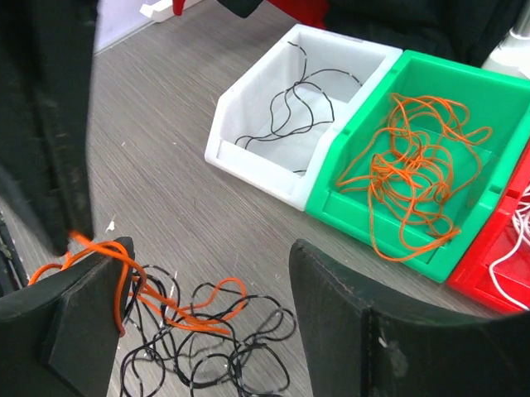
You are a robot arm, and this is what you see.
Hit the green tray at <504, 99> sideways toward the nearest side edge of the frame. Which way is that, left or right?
Right

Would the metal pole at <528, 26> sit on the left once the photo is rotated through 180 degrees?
Yes

